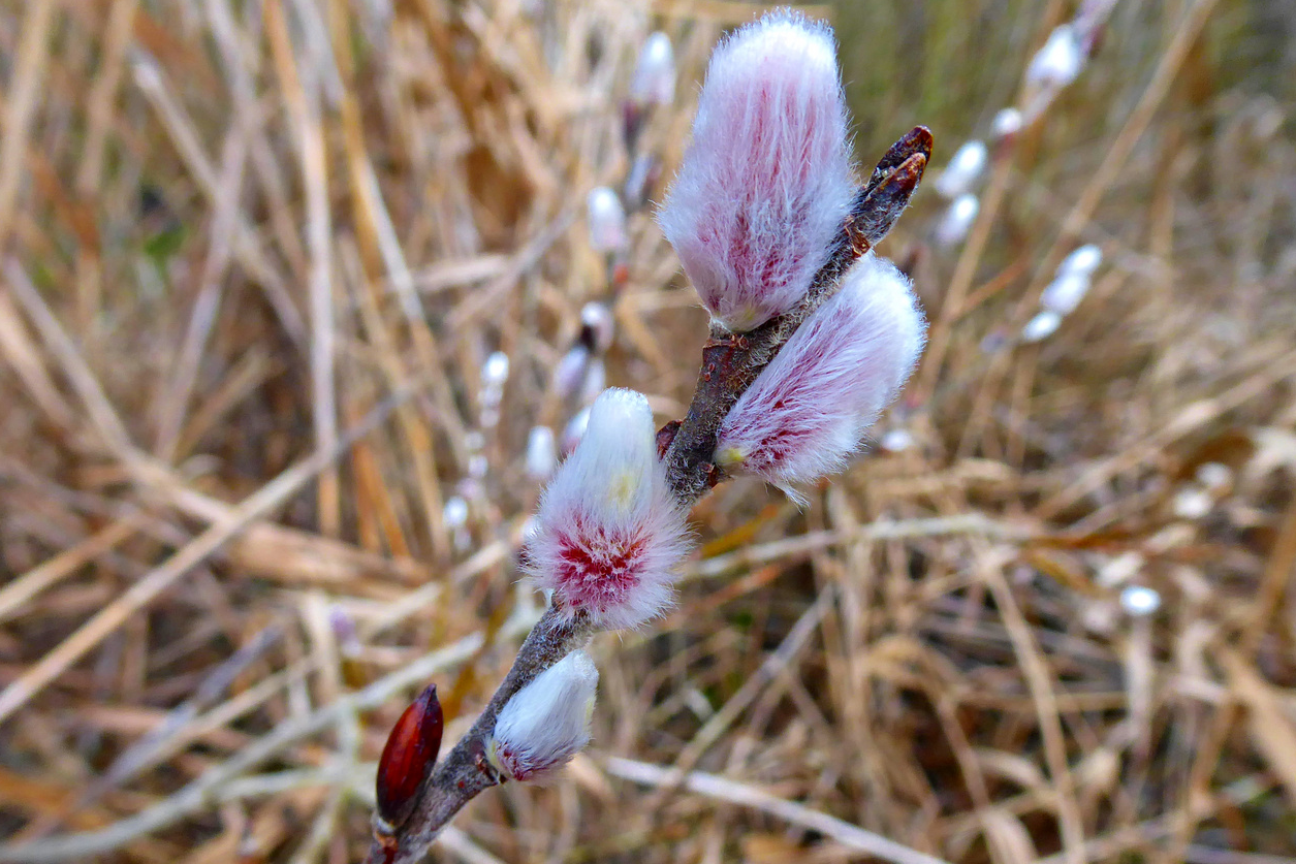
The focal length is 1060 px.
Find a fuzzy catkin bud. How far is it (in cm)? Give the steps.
Position in the image: (763, 171)
Edges: (733, 329), (790, 13)
Apparent size = sqrt((790 - 733)^2 + (329 - 13)^2) = 321 px
Physical size ≈ 2.0 cm
Depth = focal length * physical size / apparent size = 1060 * 2.0 / 321 = 6.6 cm
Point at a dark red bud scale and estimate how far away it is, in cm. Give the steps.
Position in the image: (408, 757)
Edges: (385, 823), (433, 685)
Apparent size = sqrt((433 - 385)^2 + (823 - 685)^2) = 146 px
Physical size ≈ 1.0 cm
Depth = focal length * physical size / apparent size = 1060 * 1.0 / 146 = 7.3 cm
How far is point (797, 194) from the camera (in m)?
0.07
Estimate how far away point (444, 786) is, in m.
0.08
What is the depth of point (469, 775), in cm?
7.5
